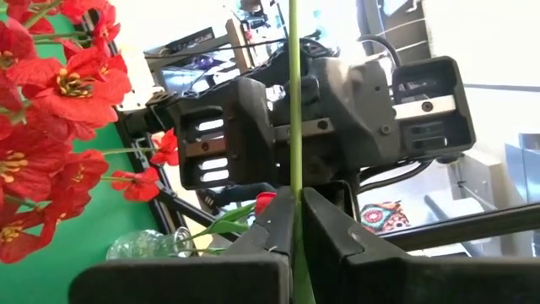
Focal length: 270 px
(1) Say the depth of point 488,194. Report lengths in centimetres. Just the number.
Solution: 373.8
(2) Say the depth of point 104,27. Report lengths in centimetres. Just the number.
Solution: 16.2
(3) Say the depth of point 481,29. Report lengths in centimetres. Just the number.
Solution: 304.5
